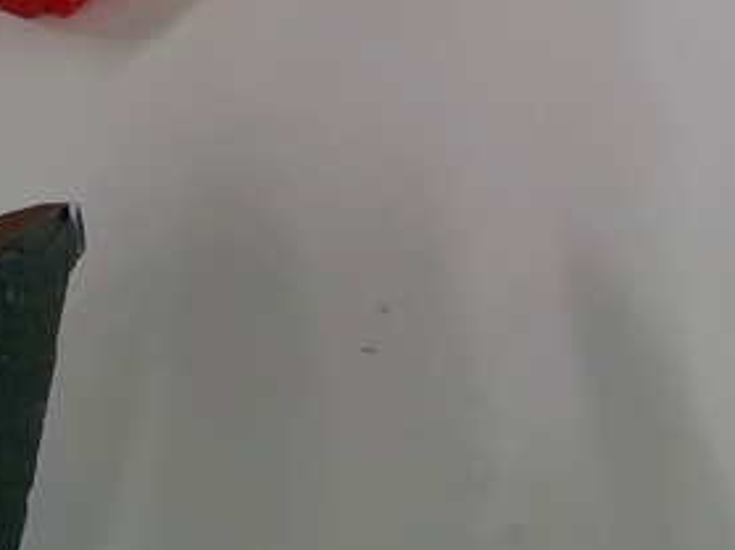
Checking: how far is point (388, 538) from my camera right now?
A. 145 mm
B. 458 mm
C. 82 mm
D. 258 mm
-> A.
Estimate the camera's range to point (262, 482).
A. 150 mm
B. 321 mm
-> A.
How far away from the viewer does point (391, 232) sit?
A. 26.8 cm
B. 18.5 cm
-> B.
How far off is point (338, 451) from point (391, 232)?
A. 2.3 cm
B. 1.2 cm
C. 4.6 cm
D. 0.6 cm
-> C.
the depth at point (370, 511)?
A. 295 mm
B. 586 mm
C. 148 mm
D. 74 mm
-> C.
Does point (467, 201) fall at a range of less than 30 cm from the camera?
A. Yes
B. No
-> A.
